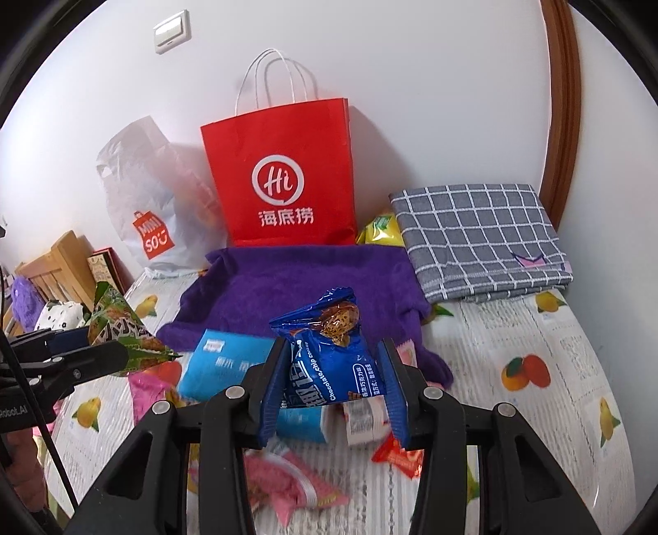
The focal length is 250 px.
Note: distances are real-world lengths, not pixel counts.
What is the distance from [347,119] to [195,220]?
31.0 centimetres

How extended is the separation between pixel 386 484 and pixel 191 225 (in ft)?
1.561

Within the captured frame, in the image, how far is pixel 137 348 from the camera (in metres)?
0.120

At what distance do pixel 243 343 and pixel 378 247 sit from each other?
0.864 ft

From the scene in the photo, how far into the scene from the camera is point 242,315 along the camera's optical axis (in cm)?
36.0

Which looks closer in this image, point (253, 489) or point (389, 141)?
point (253, 489)

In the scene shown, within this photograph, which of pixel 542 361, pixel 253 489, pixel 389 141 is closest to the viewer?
pixel 253 489

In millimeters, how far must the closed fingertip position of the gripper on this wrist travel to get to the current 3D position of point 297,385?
35

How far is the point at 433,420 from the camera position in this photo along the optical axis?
67 millimetres

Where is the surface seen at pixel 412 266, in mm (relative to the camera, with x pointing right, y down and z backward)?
(116, -19, -365)

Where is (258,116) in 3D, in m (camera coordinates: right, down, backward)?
(-0.109, -0.236, -0.300)

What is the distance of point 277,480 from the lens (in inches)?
5.74

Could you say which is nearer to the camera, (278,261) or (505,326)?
(505,326)

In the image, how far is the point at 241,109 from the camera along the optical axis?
1.228 ft

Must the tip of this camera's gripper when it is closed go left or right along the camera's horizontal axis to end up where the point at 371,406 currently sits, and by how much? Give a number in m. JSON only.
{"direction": "right", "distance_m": 0.034}

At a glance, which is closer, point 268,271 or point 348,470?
point 348,470

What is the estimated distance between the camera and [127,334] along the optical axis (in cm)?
11.8

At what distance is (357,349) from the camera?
0.105 m

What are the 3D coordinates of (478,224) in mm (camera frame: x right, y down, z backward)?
(265, -102, -405)

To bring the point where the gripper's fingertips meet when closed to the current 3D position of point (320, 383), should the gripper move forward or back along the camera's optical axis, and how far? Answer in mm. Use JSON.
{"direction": "back", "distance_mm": 33}

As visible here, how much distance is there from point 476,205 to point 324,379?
457 millimetres

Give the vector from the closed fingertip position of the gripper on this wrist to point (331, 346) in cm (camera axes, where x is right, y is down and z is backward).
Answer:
(-0.2, -0.8, 2.3)

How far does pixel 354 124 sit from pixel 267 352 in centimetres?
40.2

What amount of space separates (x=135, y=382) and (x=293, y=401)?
24.8cm

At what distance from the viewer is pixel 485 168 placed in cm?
42.1

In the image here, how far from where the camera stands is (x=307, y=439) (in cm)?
21.1

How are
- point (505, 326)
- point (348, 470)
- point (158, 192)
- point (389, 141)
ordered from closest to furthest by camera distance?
point (348, 470)
point (505, 326)
point (158, 192)
point (389, 141)
